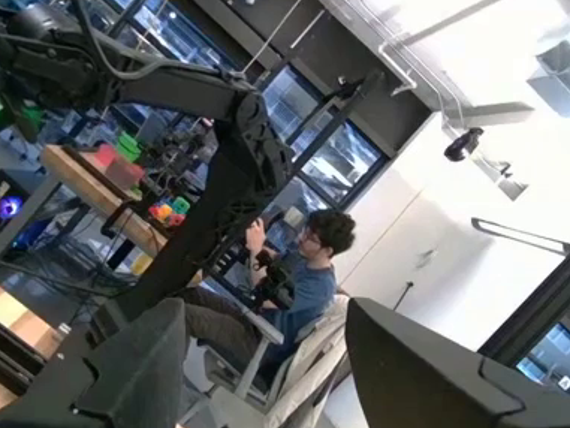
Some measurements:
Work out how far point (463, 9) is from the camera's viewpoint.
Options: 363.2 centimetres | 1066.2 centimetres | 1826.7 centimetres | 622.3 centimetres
363.2 centimetres
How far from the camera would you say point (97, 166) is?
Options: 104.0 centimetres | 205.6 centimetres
205.6 centimetres
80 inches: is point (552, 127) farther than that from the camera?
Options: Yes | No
Yes
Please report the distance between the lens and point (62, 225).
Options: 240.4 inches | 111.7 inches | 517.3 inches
111.7 inches
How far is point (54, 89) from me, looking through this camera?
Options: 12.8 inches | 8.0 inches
12.8 inches
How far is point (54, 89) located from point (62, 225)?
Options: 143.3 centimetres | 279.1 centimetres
279.1 centimetres
